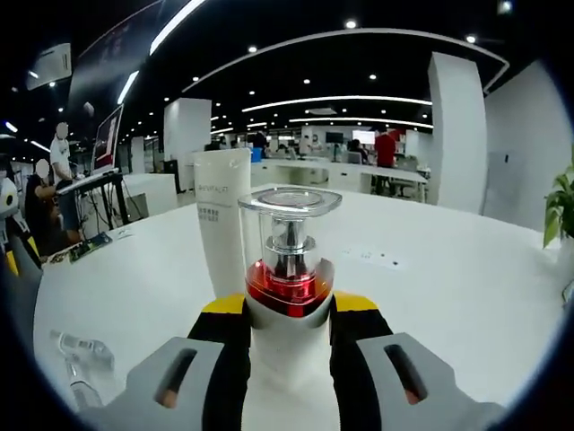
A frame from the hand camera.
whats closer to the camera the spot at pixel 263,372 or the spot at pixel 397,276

The spot at pixel 263,372.

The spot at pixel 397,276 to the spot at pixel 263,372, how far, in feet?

0.8 ft or so.

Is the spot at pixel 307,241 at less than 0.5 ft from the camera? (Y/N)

Y

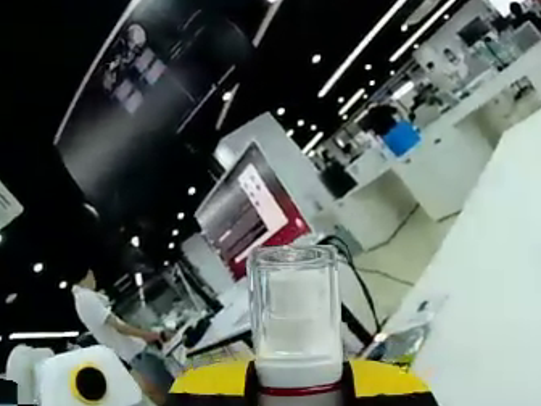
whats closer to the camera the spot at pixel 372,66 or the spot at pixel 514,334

The spot at pixel 514,334.

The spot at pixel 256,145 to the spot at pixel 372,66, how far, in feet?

18.8 ft or so.

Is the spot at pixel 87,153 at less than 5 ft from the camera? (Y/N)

Y

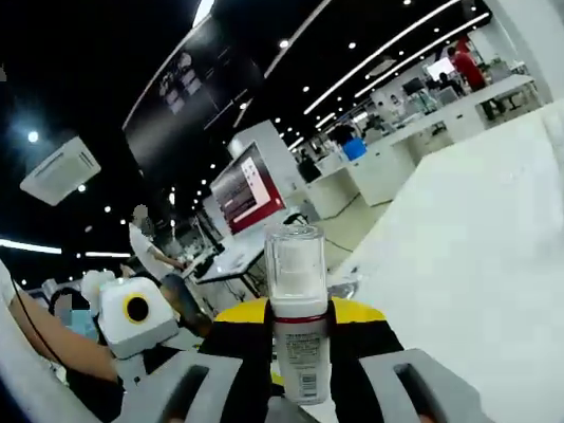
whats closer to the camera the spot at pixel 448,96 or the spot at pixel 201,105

The spot at pixel 201,105.

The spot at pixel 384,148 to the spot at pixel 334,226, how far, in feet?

5.0 ft or so.

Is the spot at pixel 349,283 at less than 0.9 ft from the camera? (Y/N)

N

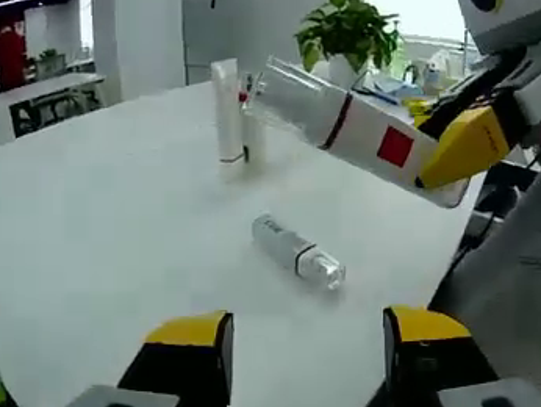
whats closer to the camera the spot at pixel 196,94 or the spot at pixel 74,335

The spot at pixel 74,335.

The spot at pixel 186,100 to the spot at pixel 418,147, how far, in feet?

3.3 ft or so.

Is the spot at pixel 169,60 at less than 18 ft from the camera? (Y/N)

Y

